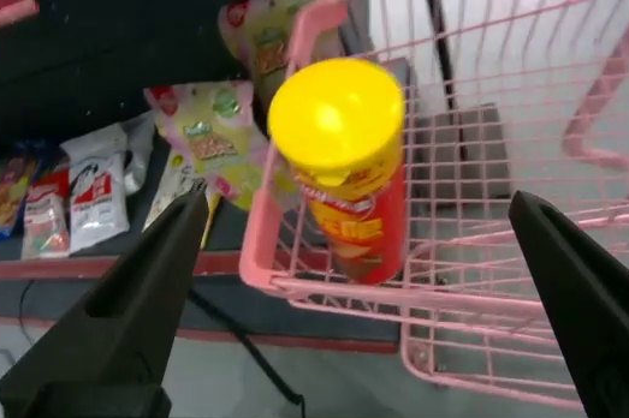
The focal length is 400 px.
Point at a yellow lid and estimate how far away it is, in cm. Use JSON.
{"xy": [337, 108], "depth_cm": 21.3}
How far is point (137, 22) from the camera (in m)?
0.60
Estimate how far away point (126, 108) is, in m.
0.79
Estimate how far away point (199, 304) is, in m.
1.07
